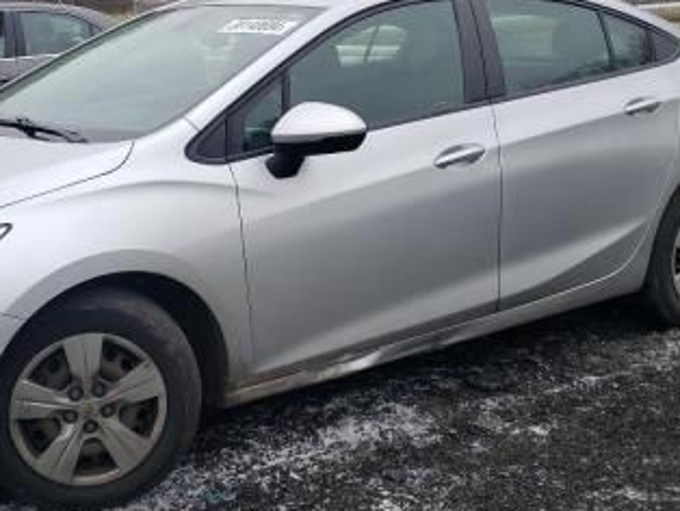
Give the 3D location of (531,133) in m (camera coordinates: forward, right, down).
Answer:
(4.08, 0.72, -0.47)

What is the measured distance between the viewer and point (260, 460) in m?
3.55

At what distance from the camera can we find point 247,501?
3280mm

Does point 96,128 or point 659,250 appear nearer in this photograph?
point 96,128

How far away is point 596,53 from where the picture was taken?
4.52 metres

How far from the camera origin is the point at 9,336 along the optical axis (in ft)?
9.33

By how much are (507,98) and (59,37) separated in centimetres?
536

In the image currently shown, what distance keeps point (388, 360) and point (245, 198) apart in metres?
0.87

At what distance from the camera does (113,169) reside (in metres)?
3.16

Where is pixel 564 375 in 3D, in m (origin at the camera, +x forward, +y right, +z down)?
(4.35, 0.89, 0.48)

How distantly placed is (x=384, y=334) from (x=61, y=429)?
122cm

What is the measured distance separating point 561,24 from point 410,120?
103cm

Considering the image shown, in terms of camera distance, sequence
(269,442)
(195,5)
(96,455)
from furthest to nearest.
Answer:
(195,5) > (269,442) > (96,455)

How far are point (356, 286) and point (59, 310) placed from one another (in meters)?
1.07

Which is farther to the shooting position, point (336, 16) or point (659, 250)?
point (659, 250)

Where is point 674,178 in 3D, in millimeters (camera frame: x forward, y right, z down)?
(4580, 1395, -328)

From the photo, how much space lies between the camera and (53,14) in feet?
27.7

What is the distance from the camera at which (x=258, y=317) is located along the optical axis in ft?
11.1

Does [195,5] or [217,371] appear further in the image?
[195,5]

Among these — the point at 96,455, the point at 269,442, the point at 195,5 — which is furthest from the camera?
the point at 195,5

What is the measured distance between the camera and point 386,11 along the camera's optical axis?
392cm

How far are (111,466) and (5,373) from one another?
18.6 inches

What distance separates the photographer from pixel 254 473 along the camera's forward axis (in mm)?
3459
